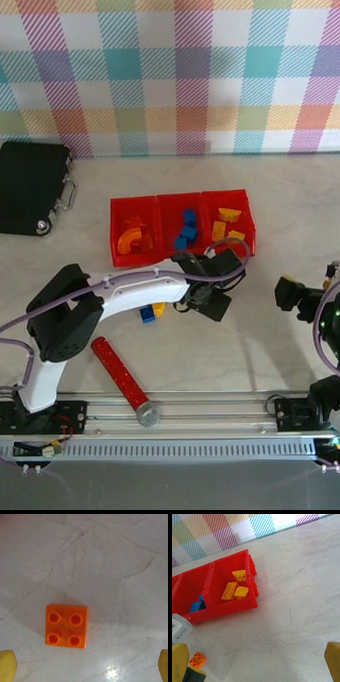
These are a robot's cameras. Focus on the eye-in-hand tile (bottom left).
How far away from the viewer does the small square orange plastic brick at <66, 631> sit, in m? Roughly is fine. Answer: 0.12 m
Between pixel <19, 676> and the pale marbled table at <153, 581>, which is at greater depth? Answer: Pixel <19, 676>
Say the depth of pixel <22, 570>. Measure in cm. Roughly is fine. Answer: 13 cm
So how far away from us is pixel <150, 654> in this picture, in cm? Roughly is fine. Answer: 13 cm
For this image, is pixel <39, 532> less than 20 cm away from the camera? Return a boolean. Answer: True
